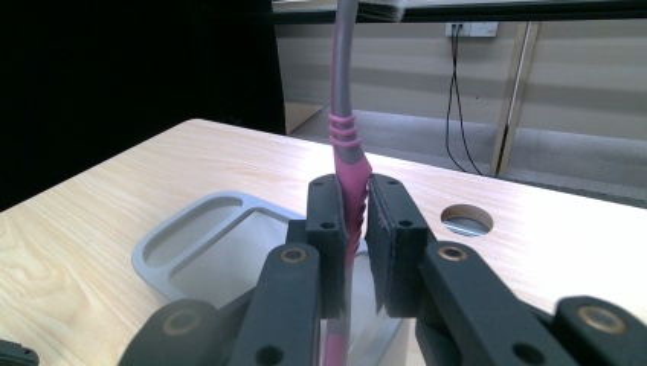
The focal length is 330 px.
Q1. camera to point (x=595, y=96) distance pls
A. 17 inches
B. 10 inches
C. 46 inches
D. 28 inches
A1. C

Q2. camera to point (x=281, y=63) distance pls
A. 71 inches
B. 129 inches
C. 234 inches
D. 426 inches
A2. A

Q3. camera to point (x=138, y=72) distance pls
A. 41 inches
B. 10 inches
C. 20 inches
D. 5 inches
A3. A

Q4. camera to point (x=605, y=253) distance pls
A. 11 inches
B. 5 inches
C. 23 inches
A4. A

